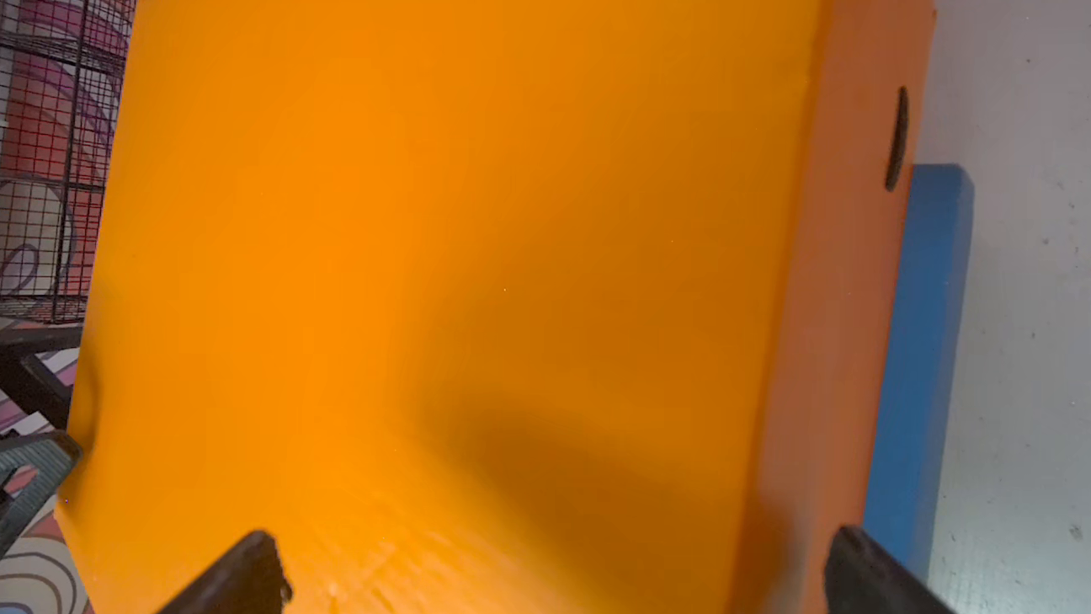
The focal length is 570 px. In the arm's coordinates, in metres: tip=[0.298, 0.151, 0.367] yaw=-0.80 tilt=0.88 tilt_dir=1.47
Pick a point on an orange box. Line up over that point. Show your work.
Orange box: pixel (496, 272)
Going straight down, the gripper lands at: (575, 556)
Error right in the image ≈ -0.018 m
Error up in the image ≈ 0.047 m
Image right, in the arm's axes = (cos(yaw), sin(yaw)) = (cos(-0.80), sin(-0.80)) = (0.697, -0.717)
Image up, in the arm's axes = (-sin(yaw), cos(yaw)) = (0.717, 0.697)
Move = error right · image right + error up · image up = -0.018 · (0.697, -0.717) + 0.047 · (0.717, 0.697) = (0.021, 0.046) m
New position = tip + move = (0.298, 0.151) + (0.021, 0.046) = (0.319, 0.197) m
Length of the move = √(0.021² + 0.046²) = 0.051 m
Already lined up (within 0.02 m)? 0.051 ≥ 0.02, so no
